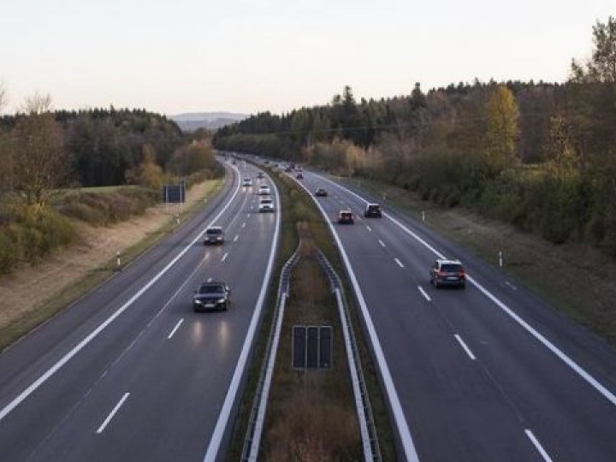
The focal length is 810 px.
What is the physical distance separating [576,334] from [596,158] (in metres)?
18.4

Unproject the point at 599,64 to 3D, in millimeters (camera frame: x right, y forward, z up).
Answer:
(15625, 43761, 8926)

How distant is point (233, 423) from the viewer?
17437mm

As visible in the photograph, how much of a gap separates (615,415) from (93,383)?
41.5 ft

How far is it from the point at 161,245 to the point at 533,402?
3808 cm

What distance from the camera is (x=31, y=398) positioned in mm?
19727

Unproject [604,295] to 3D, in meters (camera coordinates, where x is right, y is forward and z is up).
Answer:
(11.37, 31.29, -2.48)

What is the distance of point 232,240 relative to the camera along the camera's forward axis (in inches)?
2185

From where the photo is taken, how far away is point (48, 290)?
36.3 metres

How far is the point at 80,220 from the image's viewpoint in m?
56.4

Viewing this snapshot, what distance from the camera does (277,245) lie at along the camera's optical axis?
2029 inches

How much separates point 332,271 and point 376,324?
846cm

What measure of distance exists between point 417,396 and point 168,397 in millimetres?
5962

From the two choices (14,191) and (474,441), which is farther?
(14,191)

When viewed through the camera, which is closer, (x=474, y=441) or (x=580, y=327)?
(x=474, y=441)

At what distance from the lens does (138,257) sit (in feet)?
156

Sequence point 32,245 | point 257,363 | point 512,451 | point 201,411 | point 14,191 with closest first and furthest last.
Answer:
1. point 512,451
2. point 201,411
3. point 257,363
4. point 32,245
5. point 14,191

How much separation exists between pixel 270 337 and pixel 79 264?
75.5 feet

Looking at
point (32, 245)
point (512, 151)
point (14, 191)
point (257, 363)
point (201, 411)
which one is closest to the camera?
point (201, 411)

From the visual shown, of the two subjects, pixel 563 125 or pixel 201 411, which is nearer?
pixel 201 411

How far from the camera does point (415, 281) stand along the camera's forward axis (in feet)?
121

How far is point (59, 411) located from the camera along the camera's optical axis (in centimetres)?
1860

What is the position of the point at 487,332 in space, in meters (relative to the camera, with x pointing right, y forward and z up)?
(5.79, 26.30, -3.27)
